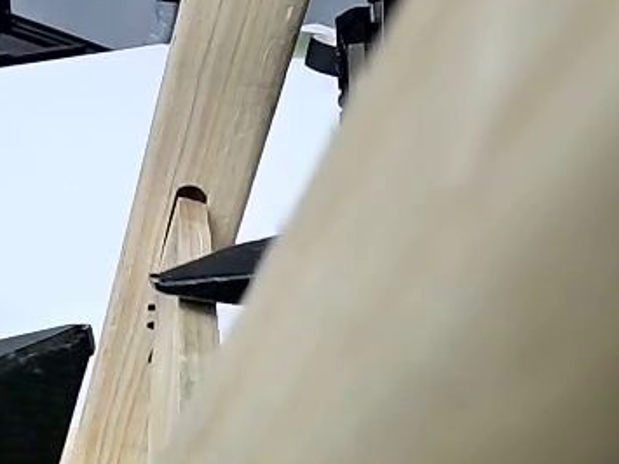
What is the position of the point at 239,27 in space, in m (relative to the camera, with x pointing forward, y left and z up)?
(0.150, 0.019, 0.054)

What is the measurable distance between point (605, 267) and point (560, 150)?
10 mm

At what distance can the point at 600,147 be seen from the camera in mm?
44

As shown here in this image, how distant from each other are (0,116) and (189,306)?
1.641ft

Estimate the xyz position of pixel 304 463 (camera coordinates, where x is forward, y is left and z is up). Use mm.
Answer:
(70, 1, -32)

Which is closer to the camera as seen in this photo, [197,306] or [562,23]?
[562,23]

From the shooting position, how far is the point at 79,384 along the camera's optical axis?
0.09 m

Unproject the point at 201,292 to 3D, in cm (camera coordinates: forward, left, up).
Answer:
(13.2, 2.8, -1.5)

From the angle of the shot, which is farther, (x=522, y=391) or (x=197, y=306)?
(x=197, y=306)

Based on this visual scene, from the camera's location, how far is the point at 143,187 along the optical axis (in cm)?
16.1

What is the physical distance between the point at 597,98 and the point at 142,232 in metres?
0.14

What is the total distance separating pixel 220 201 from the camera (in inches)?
6.50

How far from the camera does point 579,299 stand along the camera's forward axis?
0.04 meters

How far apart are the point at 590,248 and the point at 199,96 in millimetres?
131

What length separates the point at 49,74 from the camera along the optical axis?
666mm

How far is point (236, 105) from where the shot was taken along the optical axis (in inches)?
6.22

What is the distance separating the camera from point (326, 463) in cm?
6.8

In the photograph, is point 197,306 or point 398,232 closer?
point 398,232

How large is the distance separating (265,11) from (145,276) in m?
0.08

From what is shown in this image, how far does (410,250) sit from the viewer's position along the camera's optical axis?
0.05 metres
